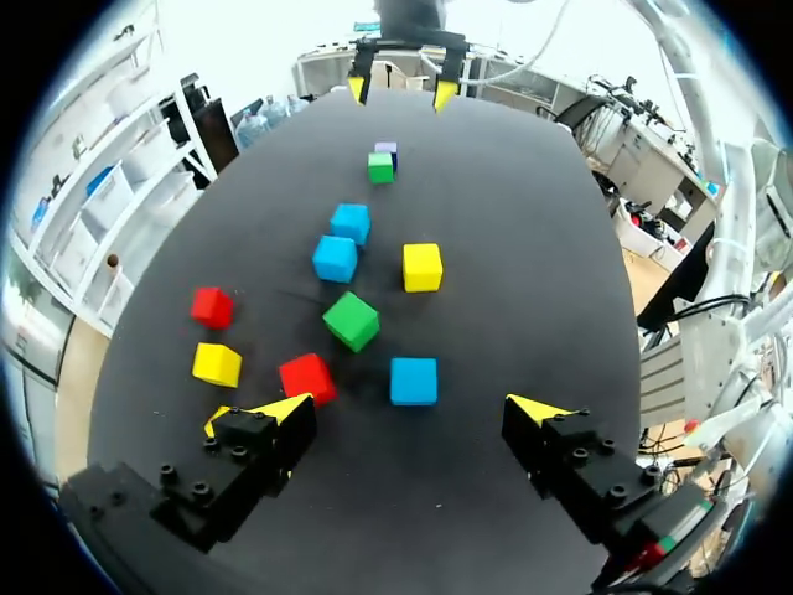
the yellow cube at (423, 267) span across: 32 millimeters.
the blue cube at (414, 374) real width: 31 millimeters.
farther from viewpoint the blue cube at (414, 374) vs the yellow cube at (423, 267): The yellow cube.
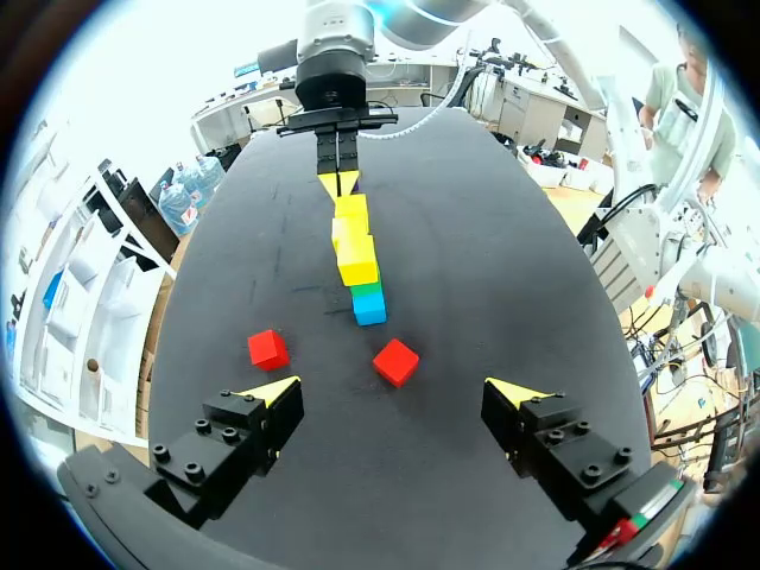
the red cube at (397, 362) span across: 34 millimeters.
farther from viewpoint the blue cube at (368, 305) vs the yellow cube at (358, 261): The blue cube.
